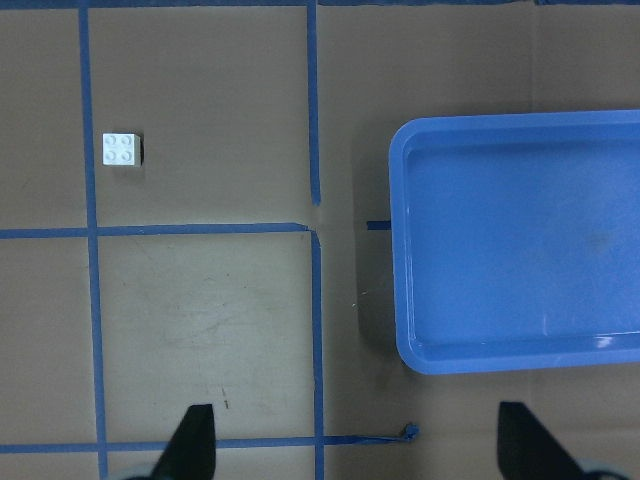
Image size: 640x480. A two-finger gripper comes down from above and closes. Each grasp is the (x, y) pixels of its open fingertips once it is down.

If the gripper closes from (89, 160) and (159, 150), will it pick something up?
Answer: Yes

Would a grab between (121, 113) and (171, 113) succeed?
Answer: No

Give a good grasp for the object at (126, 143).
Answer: [[98, 150], [149, 151]]

